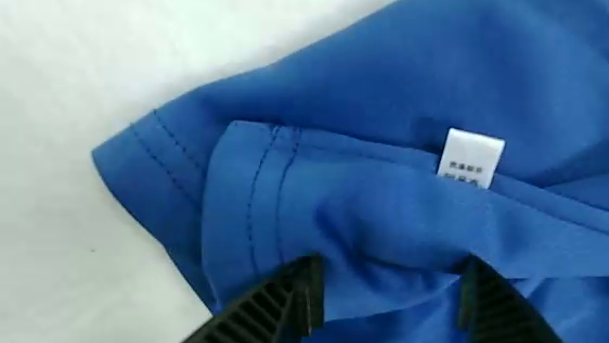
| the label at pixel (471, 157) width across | 0.6 in |
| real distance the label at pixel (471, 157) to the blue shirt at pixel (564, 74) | 1.2 in |
